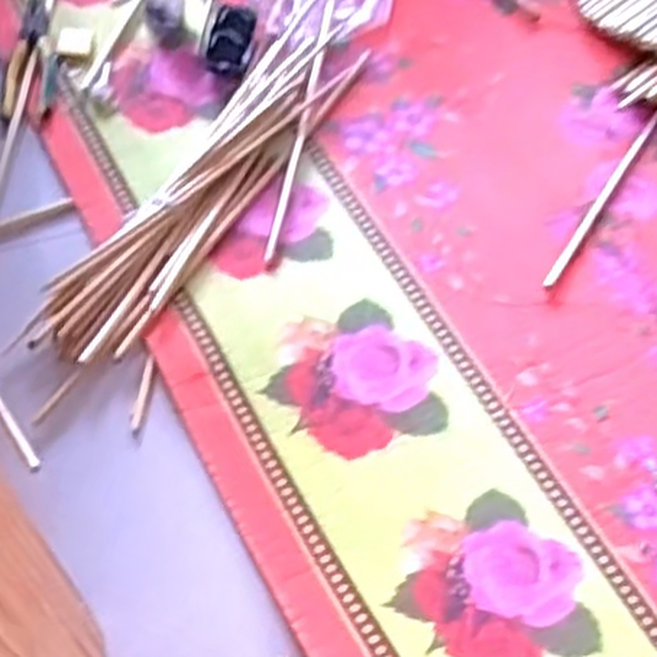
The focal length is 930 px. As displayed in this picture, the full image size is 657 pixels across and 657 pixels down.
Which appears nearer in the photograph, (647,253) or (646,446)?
(646,446)

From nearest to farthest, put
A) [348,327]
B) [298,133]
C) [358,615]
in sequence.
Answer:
[358,615]
[348,327]
[298,133]

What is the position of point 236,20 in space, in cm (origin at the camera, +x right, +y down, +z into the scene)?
(-11.0, -36.0, 114.3)

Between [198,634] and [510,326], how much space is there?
0.44m

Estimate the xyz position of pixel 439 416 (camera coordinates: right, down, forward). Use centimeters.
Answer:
(10.4, 8.4, 87.9)

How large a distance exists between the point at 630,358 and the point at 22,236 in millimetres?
627

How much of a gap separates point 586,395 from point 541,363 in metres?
0.05

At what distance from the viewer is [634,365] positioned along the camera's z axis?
0.93 m

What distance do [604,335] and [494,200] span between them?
200 mm

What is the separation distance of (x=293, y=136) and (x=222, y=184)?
0.11m

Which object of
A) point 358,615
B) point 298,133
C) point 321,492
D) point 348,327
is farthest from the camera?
point 298,133

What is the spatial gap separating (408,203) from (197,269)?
0.25m

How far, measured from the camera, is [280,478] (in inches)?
32.66

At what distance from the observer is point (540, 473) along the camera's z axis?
0.86 metres

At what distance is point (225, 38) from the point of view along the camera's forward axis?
1.13m

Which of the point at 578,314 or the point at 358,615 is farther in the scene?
the point at 578,314

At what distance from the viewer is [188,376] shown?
0.88 meters

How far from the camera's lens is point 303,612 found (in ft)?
2.46

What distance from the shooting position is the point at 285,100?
1085 millimetres

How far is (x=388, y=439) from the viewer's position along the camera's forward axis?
0.86 m

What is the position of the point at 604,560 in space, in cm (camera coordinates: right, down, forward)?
(24.1, 20.4, 81.0)

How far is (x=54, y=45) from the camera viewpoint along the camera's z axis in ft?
3.70

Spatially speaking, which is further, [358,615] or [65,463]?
[65,463]
